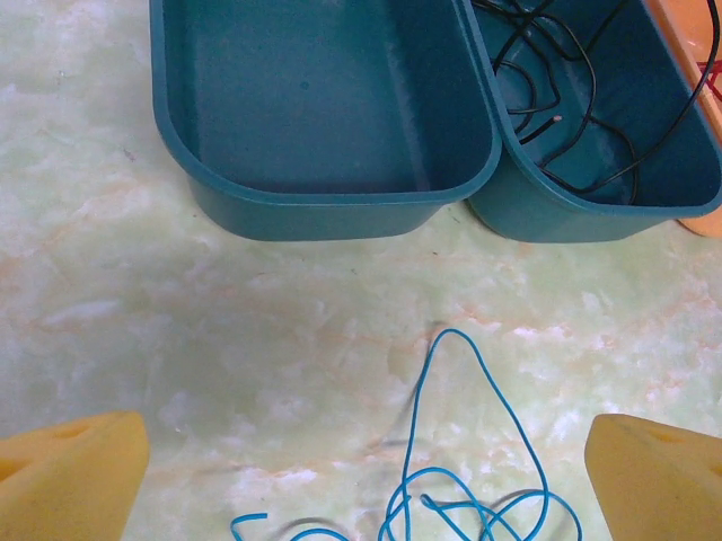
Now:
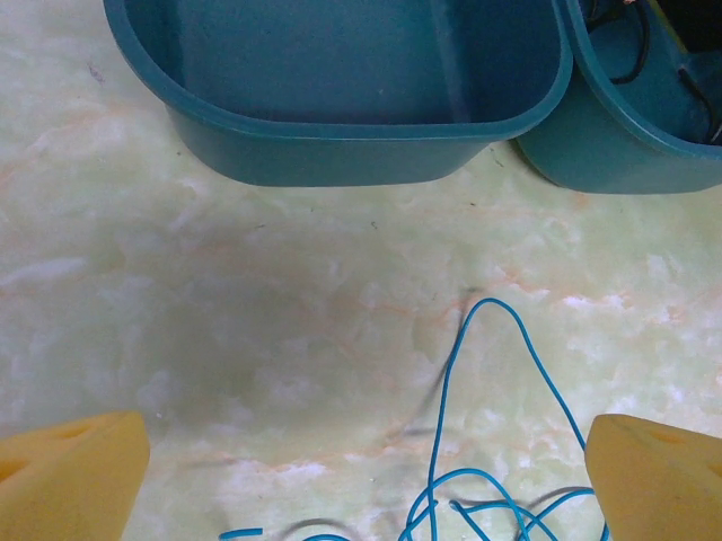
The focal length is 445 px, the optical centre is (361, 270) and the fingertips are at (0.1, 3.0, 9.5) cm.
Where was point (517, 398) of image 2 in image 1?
[478, 414]
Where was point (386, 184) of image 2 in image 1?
[363, 238]
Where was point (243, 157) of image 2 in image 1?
[247, 218]
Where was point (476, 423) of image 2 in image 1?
[443, 435]
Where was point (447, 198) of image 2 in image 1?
[413, 249]
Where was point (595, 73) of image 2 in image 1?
[518, 154]
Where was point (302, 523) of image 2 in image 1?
[298, 521]
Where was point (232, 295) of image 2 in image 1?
[238, 330]
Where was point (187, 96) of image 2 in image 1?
[206, 171]
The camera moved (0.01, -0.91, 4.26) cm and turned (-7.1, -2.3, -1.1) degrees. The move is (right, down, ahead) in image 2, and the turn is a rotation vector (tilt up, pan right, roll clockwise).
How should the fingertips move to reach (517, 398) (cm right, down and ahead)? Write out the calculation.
Same point in image 1: (478, 414)
Lens distortion: small
With the camera's turn undone = (478, 414) rotated by (7.1, 2.3, 1.1) degrees = (491, 359)
Shift in y = 359 − 398 = -39 px
Pixels from centre = 359 − 270 = 89 px
Depth = (focal length × move down − pixels from centre × move ahead) ÷ shift = (445 × (-0.91) − 89 × 4.26) ÷ (-39) = (-404.95 − 379.14) ÷ (-39) = -784.09 ÷ (-39) = 20.1 cm
Right of the camera = (x − centre x) × depth ÷ focal length = (517 − 361) × 20.1 ÷ 445 = 7.0 cm
Down from the camera = (y − centre y) × depth ÷ focal length = (398 − 270) × 20.1 ÷ 445 = 5.8 cm
From the fingertips = (right, down, depth) − fingertips = (7.0, 5.8, 20.1) − (0.1, 3.0, 9.5) = (6.9, 2.8, 10.6) cm
Between the fingers? no
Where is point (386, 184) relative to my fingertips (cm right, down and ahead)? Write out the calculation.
Same point in image 1: (363, 238)
Lens distortion: small
With the camera's turn undone = (363, 238) rotated by (7.1, 2.3, 1.1) degrees = (382, 182)
Shift in x = 382 − 386 = -4 px, too small to triangulate
Depth ≈ 20.0 cm
Right of the camera = (x − centre x) × depth ÷ focal length = (386 − 361) × 20.0 ÷ 445 = 1.1 cm
Down from the camera = (y − centre y) × depth ÷ focal length = (184 − 270) × 20.0 ÷ 445 = -3.9 cm
From the fingertips = (right, down, depth) − fingertips = (1.1, -3.9, 20.0) − (0.1, 3.0, 9.5) = (1.0, -6.9, 10.5) cm
Between the fingers? no
